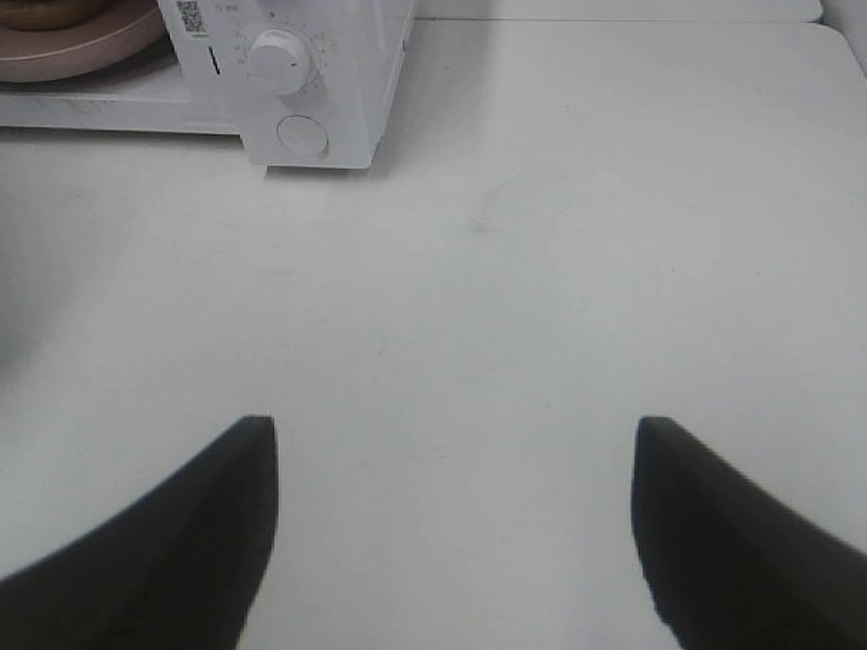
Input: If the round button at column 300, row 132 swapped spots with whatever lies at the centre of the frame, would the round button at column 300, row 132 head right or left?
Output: right
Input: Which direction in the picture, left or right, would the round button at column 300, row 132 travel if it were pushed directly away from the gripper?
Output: left
